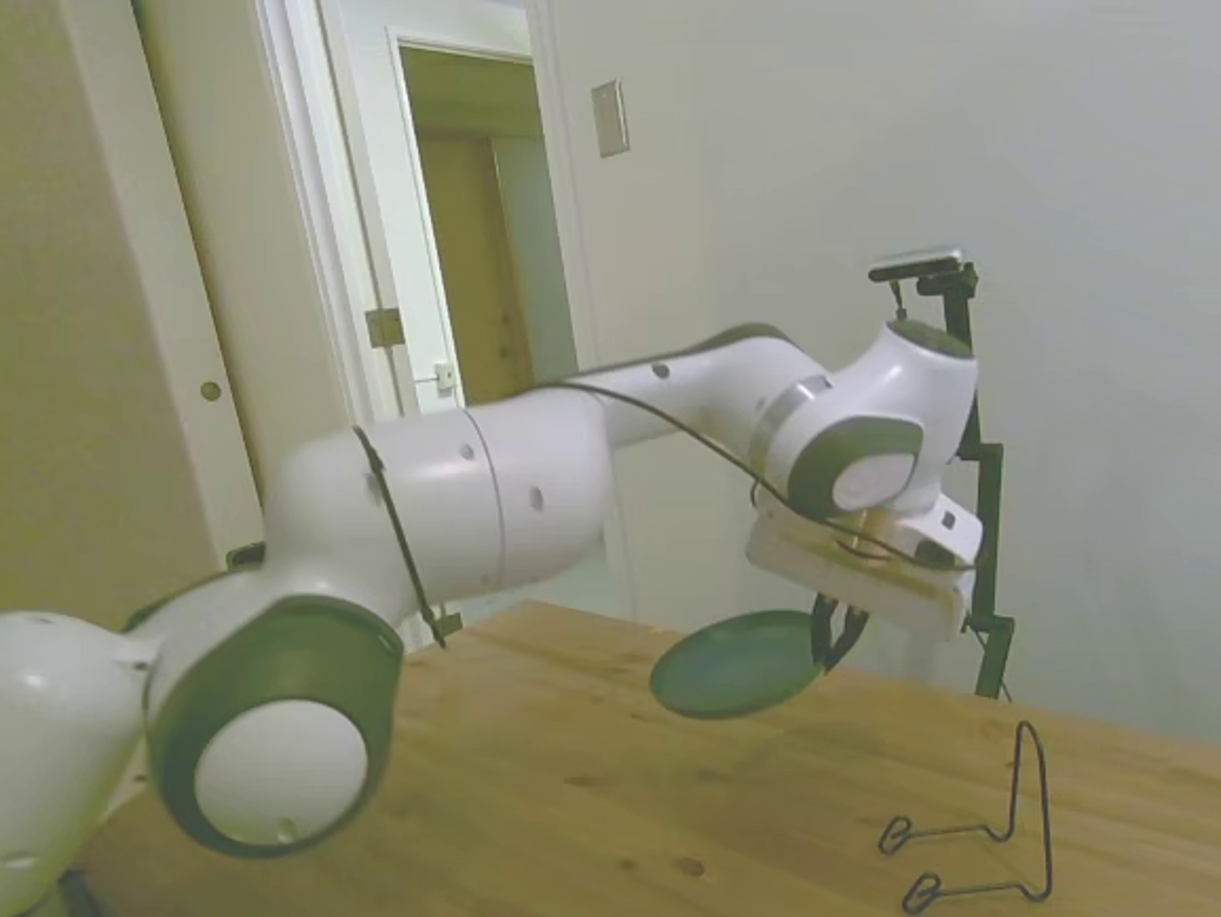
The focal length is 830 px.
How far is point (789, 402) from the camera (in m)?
0.564
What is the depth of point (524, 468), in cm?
43.9
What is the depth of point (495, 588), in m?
0.457
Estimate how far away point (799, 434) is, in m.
0.549
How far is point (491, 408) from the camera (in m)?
0.464
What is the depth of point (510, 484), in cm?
43.3
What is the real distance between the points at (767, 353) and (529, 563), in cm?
25.7
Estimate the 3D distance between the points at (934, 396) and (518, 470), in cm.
30.7
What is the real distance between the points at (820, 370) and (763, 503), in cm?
16.2
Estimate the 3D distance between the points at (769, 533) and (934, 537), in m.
0.146
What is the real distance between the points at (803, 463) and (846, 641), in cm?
27.0
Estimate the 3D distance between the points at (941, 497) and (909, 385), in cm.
14.6
